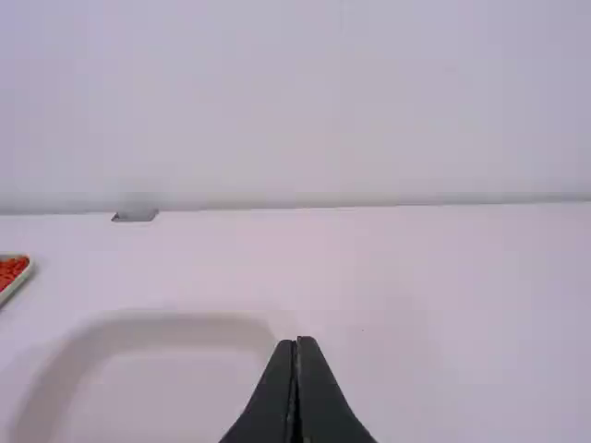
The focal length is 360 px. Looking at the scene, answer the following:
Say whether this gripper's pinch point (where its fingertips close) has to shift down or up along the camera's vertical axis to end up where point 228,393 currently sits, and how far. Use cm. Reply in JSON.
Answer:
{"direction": "down", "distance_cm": 10.4}

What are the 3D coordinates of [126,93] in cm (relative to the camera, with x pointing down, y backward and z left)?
(-18.7, -50.9, 24.2)

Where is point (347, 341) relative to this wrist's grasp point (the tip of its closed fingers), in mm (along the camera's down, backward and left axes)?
(76, -252, -48)

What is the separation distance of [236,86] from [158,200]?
226 mm

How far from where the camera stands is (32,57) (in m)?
0.48

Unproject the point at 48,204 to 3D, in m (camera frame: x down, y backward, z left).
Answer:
(-0.035, -0.590, 0.408)

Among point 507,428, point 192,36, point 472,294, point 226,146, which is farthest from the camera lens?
point 226,146

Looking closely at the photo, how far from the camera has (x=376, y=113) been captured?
1.746 feet

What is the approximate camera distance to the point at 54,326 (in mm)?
366

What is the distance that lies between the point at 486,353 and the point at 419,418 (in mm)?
100

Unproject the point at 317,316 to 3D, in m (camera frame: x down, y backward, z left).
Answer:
(0.094, -0.375, -0.021)

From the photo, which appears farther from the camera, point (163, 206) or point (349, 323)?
point (163, 206)

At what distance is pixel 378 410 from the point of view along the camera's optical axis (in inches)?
11.25

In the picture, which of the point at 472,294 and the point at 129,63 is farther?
the point at 129,63

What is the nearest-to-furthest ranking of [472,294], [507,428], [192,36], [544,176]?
[507,428] → [472,294] → [192,36] → [544,176]

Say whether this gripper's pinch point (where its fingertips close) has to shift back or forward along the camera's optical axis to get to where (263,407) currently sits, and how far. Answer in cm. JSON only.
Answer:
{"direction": "back", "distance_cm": 3.4}

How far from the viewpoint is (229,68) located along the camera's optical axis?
49.8 cm

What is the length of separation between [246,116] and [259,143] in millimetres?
44

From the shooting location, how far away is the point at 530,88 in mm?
518

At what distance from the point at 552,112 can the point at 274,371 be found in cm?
63.5

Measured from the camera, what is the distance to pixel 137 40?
476 mm

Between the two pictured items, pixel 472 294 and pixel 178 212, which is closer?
pixel 472 294

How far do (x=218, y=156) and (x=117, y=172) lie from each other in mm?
162

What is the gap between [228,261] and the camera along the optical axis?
0.46 meters

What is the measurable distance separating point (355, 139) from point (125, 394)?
0.44 m

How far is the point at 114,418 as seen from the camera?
0.28 meters

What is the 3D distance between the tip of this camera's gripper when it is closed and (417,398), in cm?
24.6
